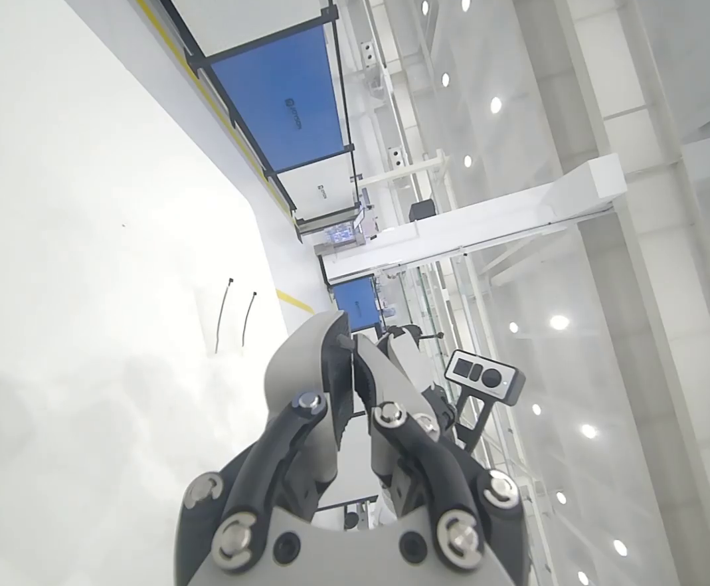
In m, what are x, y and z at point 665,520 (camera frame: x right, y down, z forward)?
(2.718, 1.942, 2.345)

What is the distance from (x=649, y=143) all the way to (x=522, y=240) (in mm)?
1533

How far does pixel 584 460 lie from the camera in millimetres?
3249

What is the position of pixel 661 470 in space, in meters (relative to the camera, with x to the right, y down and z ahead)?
(2.623, 1.479, 2.400)

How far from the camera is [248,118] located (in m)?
2.369

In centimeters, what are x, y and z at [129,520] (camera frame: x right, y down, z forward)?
(-16.7, 16.6, 19.9)

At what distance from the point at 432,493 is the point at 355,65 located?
17.028 feet

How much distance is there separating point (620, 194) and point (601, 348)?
4.684 ft

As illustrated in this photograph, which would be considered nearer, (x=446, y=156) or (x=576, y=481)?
(x=576, y=481)

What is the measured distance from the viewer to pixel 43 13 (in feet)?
0.822

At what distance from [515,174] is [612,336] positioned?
1894mm

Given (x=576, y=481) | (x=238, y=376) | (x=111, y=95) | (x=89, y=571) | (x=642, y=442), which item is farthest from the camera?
(x=576, y=481)

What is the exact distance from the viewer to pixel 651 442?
8.168ft

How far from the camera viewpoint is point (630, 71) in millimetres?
2305

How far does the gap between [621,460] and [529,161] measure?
119.44 inches

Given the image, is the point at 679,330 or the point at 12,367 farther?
the point at 679,330

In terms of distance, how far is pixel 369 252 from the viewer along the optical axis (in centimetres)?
355.0

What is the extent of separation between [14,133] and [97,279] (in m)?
0.111

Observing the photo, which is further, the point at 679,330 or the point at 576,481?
the point at 576,481

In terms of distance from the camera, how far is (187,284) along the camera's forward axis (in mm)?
392

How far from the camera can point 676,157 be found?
217.2cm

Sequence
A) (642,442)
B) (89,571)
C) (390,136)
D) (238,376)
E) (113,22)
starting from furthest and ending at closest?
(390,136)
(642,442)
(113,22)
(238,376)
(89,571)

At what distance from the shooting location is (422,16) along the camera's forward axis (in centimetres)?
473.4
